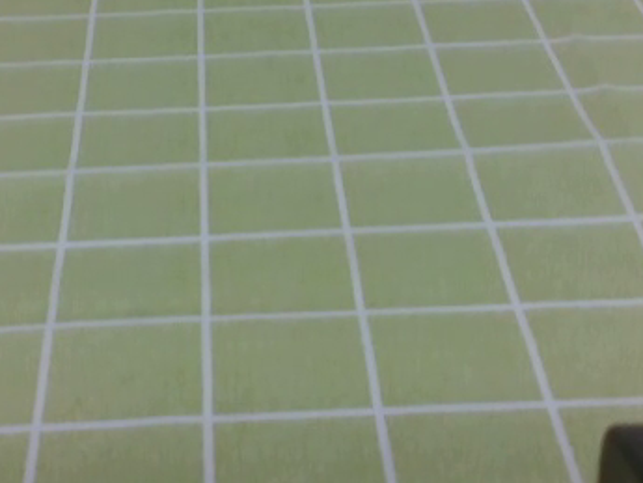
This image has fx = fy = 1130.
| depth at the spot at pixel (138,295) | 0.385 m |
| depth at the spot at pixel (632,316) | 0.382 m |
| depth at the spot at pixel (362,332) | 0.372 m |
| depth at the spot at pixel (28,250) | 0.403 m |
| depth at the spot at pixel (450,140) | 0.462 m |
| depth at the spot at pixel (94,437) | 0.335 m |
